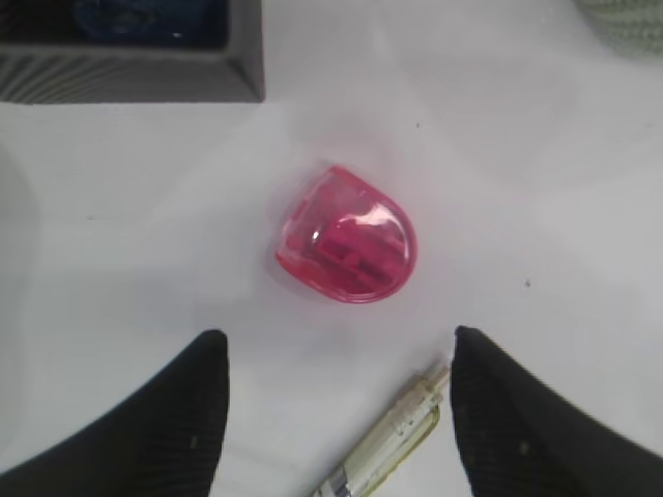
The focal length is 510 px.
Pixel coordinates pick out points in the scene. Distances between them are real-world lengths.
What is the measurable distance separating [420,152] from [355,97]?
0.091 ft

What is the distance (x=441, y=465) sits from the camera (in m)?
0.190

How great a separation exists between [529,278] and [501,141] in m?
0.049

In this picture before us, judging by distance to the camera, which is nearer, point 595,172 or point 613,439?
point 613,439

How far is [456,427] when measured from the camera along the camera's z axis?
0.116 metres

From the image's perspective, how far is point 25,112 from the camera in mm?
153

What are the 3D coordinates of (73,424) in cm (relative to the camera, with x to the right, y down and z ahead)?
(-8.7, 6.4, 17.3)

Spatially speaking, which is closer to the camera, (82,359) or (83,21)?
(83,21)

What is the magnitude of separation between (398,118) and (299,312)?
7.2 cm

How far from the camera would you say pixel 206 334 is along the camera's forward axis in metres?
0.114

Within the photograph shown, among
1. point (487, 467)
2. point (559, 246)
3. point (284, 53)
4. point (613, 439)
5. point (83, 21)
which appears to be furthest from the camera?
point (559, 246)

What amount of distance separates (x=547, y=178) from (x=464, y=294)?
4.9 centimetres

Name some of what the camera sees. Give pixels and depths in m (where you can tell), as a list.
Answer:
- pink pencil sharpener (347, 236): 0.153 m
- pen holder (125, 72)

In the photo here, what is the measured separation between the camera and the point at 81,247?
0.532ft

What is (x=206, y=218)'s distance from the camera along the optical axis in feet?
0.540

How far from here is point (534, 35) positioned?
0.543 ft

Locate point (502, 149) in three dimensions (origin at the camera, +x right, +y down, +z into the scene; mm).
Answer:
(57, -28, 171)

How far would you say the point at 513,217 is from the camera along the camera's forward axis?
0.176 metres
